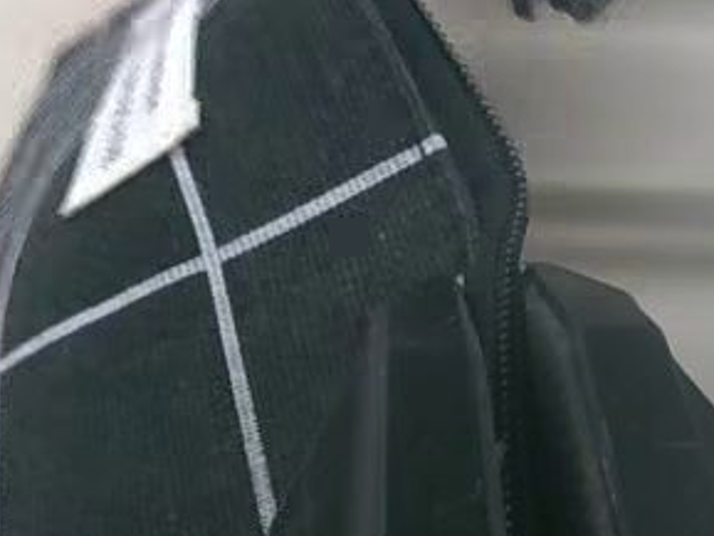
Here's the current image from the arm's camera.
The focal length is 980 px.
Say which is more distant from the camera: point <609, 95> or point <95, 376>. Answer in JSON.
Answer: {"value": "point <609, 95>"}
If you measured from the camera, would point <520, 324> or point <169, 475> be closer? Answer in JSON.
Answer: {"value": "point <520, 324>"}
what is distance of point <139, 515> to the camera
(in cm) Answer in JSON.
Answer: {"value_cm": 11.5}
